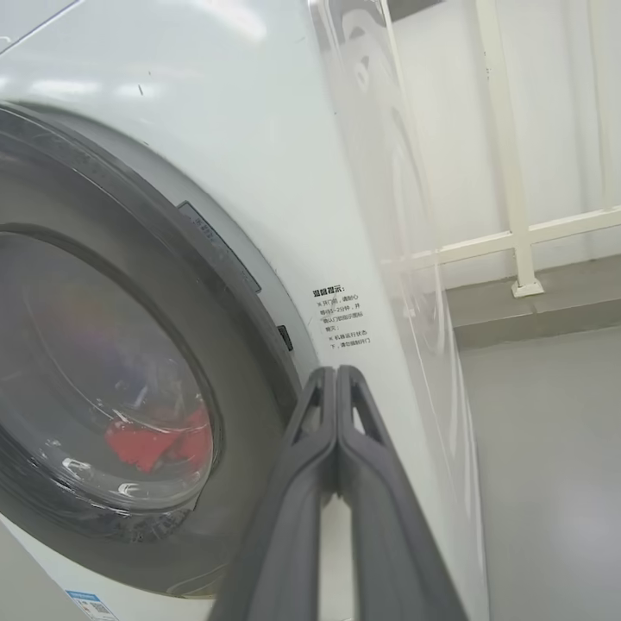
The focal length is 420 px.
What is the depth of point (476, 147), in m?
1.09
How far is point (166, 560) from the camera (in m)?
0.44
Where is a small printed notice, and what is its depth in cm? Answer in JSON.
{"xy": [340, 309], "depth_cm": 29.1}
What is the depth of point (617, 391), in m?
0.84
